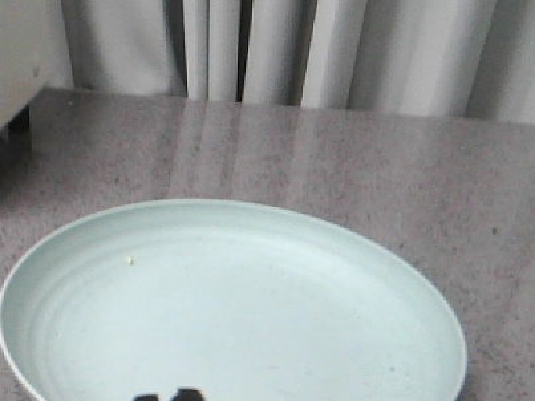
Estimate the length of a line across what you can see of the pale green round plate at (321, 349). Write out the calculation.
Actual span ≈ 19.0 cm
Edges: (2, 291), (459, 388)
Span in pixels = sqrt((459 - 2)^2 + (388 - 291)^2) = 467 px
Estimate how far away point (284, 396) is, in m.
0.270
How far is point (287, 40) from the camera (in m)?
0.616
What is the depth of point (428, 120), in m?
0.615
